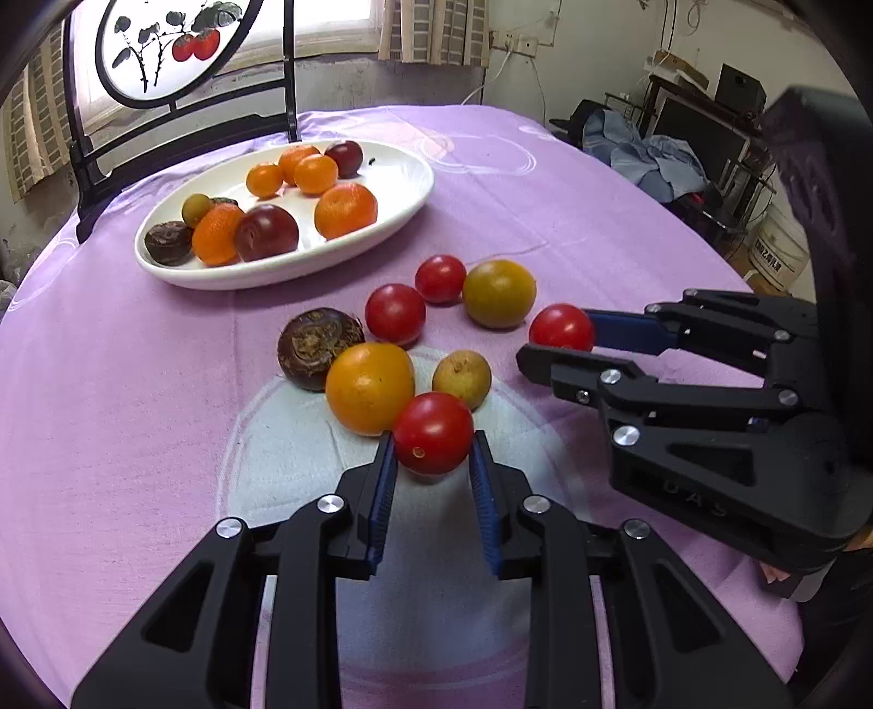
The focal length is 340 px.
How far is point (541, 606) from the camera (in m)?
0.05
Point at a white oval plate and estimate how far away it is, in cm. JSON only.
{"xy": [398, 175], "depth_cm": 27.7}
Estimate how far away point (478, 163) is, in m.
0.33
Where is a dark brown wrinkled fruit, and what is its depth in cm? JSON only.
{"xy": [316, 336], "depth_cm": 14.6}
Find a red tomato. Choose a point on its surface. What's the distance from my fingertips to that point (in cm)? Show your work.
Where the fingertips would meet: at (431, 446), depth ≈ 13.1 cm
Red tomato: at (435, 427), depth ≈ 10.7 cm
Forward = object depth - fingertip depth = 10.7 - 13.1 = -2.4 cm
Right of the fingertips ≈ 0.1 cm
Down from the fingertips ≈ -1.3 cm
Straight-line distance = √(forward² + right² + down²) = √((-2.4)² + 0.1² + (-1.3)²) = 2.7 cm
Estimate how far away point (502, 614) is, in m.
0.10
